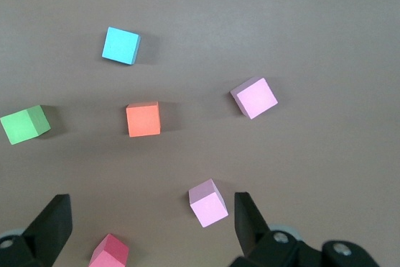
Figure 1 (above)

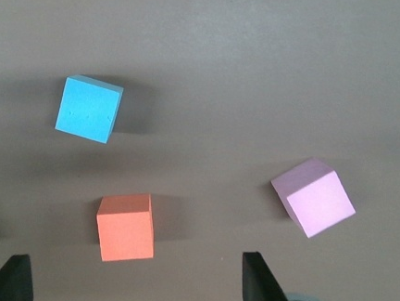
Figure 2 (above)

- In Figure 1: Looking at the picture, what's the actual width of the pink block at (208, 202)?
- 6.9 cm, roughly.
